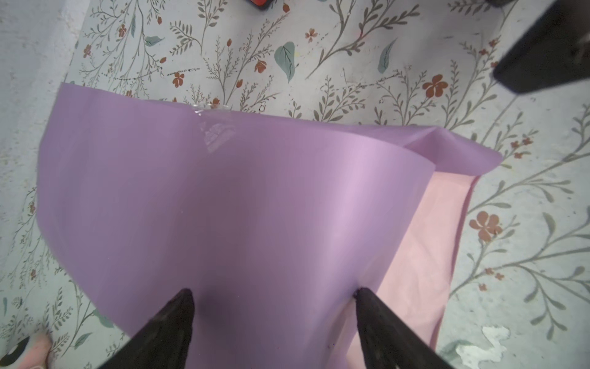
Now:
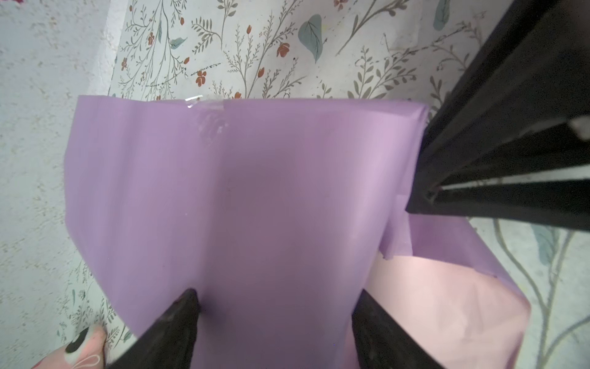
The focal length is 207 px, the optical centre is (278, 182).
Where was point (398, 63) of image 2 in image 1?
[352, 93]
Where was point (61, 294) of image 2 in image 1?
out of view
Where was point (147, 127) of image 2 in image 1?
[136, 125]
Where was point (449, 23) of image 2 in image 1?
[388, 69]
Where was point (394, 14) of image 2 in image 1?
[350, 54]
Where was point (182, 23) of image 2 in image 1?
[159, 22]
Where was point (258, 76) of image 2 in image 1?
[237, 86]
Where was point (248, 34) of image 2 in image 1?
[228, 46]
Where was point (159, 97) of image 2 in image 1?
[129, 92]
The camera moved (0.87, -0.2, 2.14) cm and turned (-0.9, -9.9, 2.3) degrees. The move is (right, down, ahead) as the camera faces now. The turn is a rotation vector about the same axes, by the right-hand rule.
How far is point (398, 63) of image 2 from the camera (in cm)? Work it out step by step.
Match in image 1: (352, 93)
Lens distortion: small, but non-square pixels can throw off triangulation
Estimated depth ≈ 12.5 cm
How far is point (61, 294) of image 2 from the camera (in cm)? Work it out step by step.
Match in image 1: out of view, so can't triangulate
Estimated depth ≈ 41.0 cm
